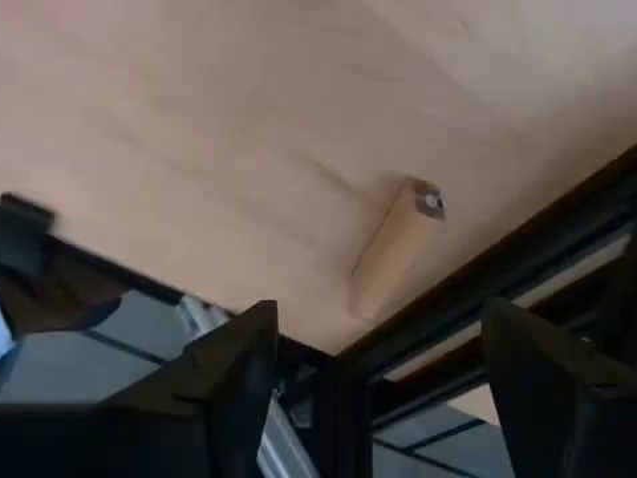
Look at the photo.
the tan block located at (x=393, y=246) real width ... 2.2 centimeters
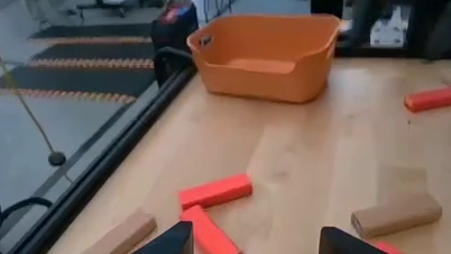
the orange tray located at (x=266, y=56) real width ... 19.7 centimeters
